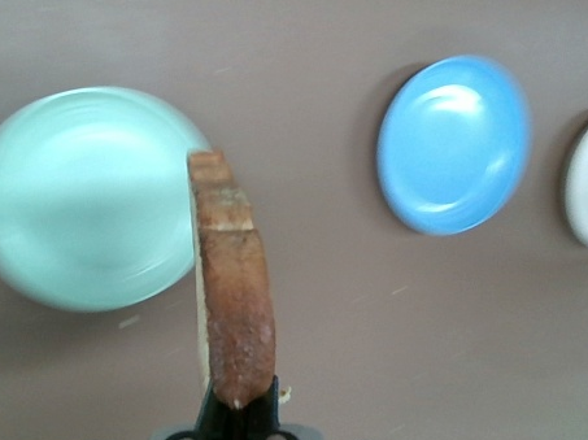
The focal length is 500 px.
- How far is the brown bread slice at pixel (236, 286) from where the picture was taken? Tell me briefly.
- 13.6 centimeters from the camera.
- What's the depth of the blue plate at pixel (454, 143) in this frame? Tell me briefly.
- About 58.6 centimeters.
- The surface at (483, 436) vs the surface at (331, 39): is the first one farther from the camera?
- yes
- i need the depth for the surface at (155, 391)
Tell me briefly.
- About 52.2 centimeters from the camera.
- Assess if the surface at (379, 271) is at a larger distance from the camera than the surface at (143, 44).
- yes
- Give me the range from the camera to the surface at (127, 301). Answer in a sentence.
- I'd estimate 47.1 centimeters.
- distance camera the surface at (517, 318)
Tell me briefly.
- Roughly 70.0 centimeters from the viewpoint.
